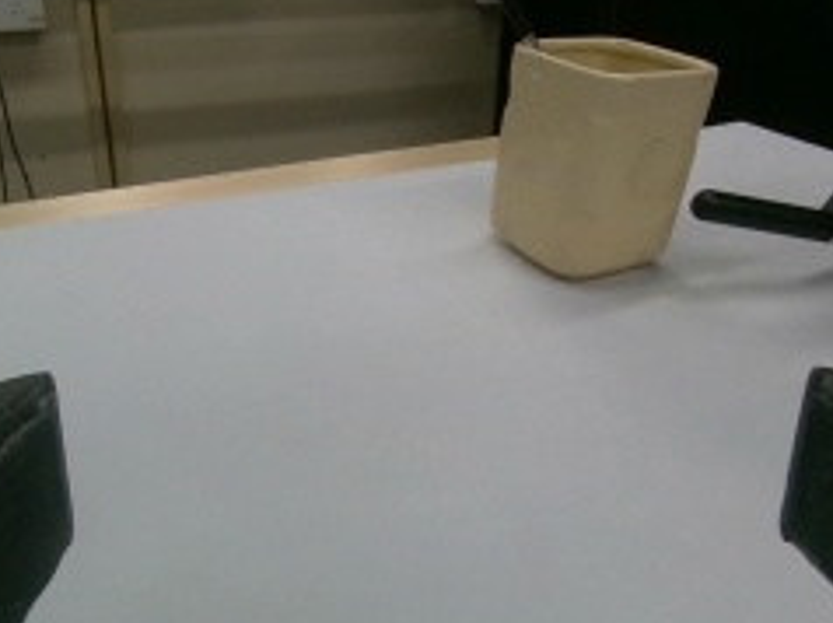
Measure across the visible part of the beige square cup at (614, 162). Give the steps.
Real size ≈ 9.7 cm
Endpoints: (503, 131), (685, 183)
Apparent size = √((685 - 503)² + (183 - 131)²) = 189 px
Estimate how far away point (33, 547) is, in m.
0.083
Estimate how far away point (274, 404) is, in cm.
30.2
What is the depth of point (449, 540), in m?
0.245
